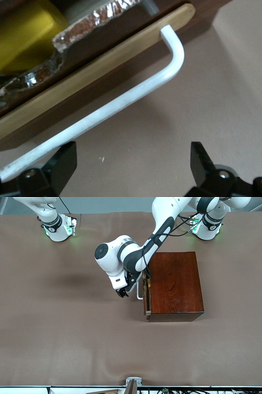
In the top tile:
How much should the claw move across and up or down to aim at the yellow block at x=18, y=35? Left: 2.3 in, up: 3.5 in
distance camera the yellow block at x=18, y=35 4.1 in
